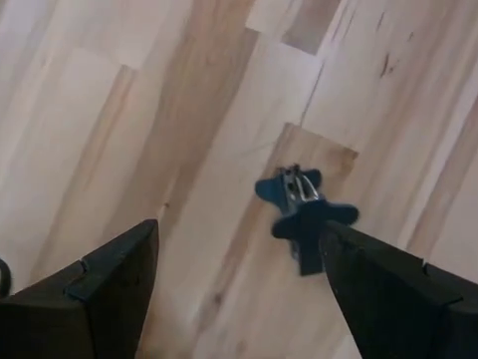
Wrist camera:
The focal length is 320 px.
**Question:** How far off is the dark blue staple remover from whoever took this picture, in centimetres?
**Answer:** about 17.0 centimetres

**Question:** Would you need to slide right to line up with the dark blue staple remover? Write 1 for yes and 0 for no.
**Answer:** 1

